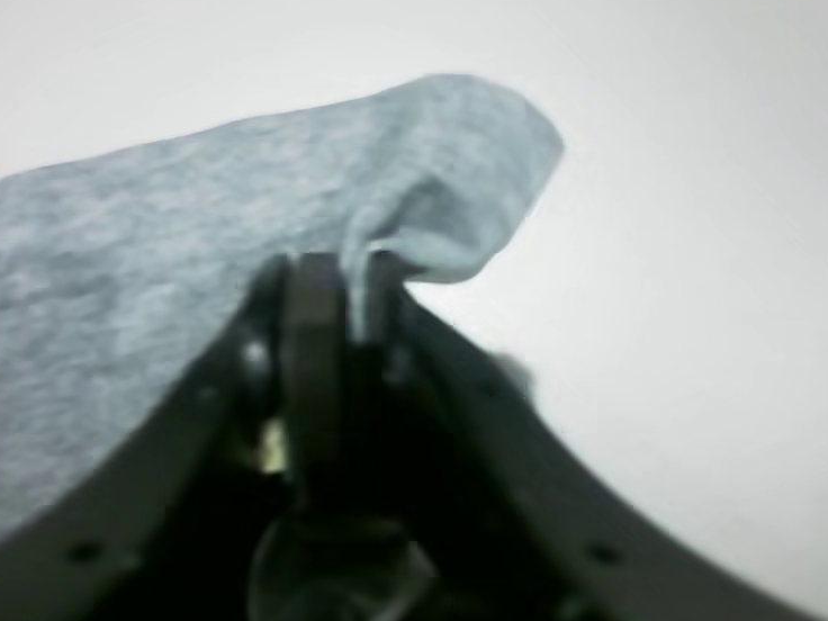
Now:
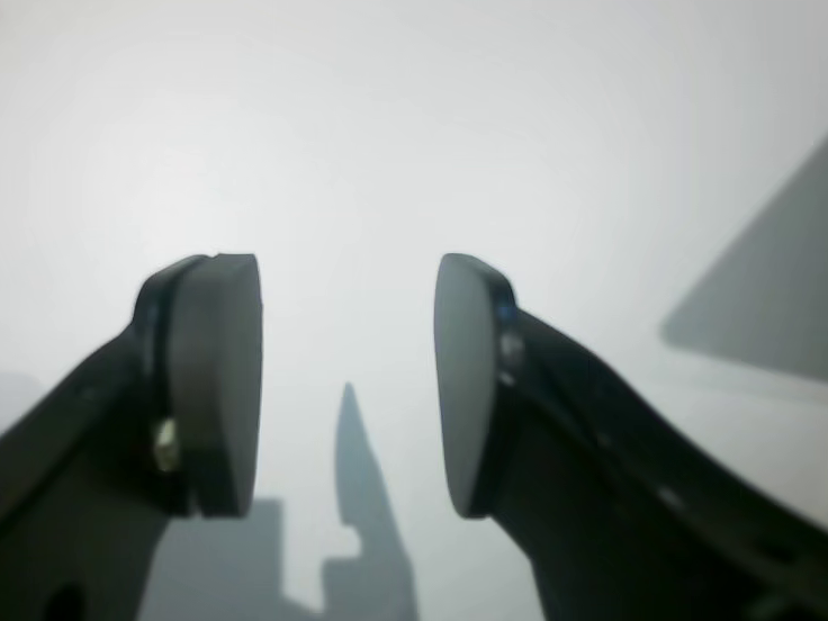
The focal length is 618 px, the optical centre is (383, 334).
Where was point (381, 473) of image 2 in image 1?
out of view
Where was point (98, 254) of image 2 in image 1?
out of view
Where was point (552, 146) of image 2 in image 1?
out of view
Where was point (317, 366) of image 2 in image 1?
out of view
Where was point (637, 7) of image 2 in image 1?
out of view
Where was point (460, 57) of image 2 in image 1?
out of view
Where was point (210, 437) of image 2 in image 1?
on the gripper
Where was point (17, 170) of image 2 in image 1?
out of view
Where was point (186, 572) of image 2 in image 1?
out of view
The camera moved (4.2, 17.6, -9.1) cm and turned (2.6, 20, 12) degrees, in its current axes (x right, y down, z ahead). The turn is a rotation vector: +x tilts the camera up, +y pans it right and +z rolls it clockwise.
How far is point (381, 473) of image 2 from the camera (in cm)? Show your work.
Same point in image 1: out of view, so can't triangulate
Depth by eye ≈ 22.7 cm
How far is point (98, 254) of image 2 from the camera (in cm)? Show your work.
Same point in image 1: out of view, so can't triangulate
Depth by eye ≈ 20.0 cm
